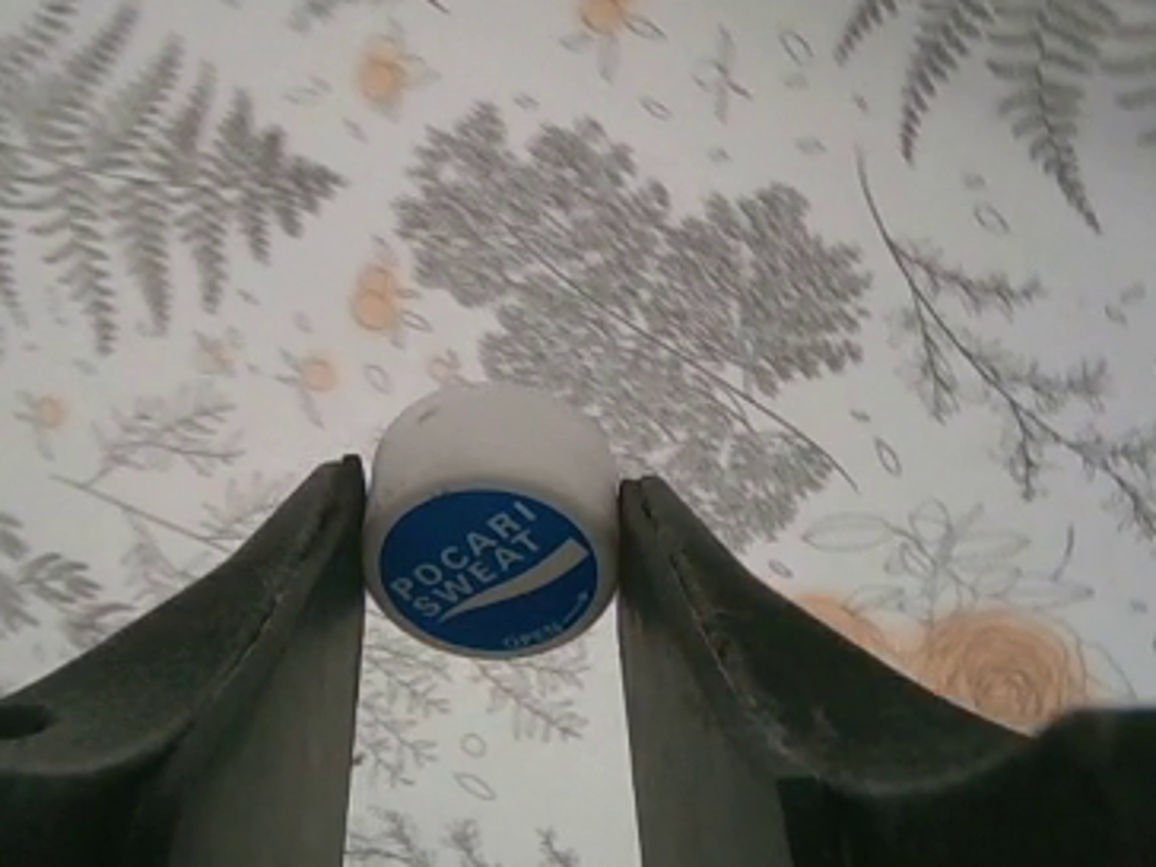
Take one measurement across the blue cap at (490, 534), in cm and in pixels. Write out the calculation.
Real size ≈ 3.2 cm
Edge pixels: (490, 385), (490, 658)
Size in pixels = 658 - 385 = 273 px
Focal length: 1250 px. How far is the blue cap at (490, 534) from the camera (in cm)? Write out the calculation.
Distance from the camera = focal length · real size / size in pixels = 1250 · 3.2 / 273 = 14.7 cm
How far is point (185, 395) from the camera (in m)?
0.352
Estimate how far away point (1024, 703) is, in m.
0.287
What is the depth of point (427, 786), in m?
0.336
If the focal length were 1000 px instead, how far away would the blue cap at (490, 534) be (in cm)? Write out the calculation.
Distance from the camera = focal length · real size / size in pixels = 1000 · 3.2 / 273 = 11.7 cm
